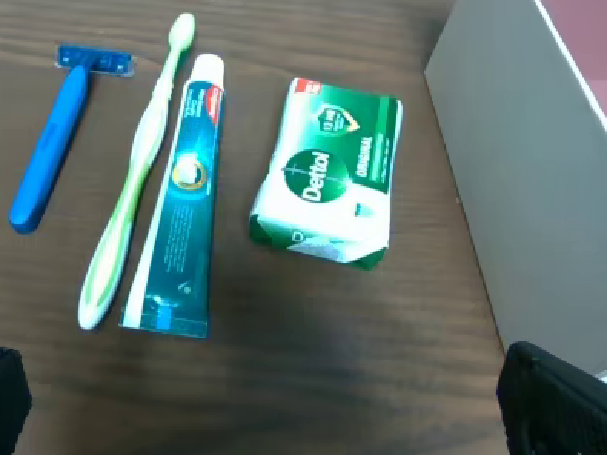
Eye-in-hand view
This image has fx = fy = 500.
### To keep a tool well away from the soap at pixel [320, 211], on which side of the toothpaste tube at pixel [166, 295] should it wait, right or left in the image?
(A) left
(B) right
(A) left

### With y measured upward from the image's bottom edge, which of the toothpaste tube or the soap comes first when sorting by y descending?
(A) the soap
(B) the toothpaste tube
(A) the soap

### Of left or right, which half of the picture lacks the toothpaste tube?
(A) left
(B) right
(B) right

